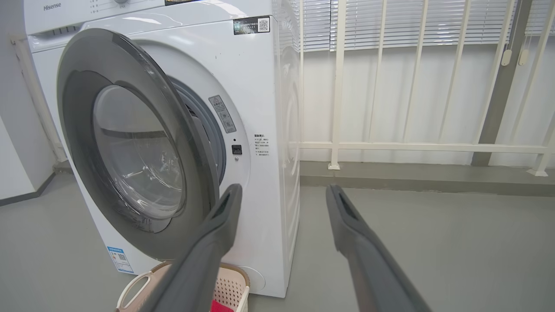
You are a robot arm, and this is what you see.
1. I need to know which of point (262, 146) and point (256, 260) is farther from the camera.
Point (256, 260).
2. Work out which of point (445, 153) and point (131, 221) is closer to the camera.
Point (131, 221).
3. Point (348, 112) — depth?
144.7 cm.
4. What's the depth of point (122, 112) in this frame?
50.1 cm.
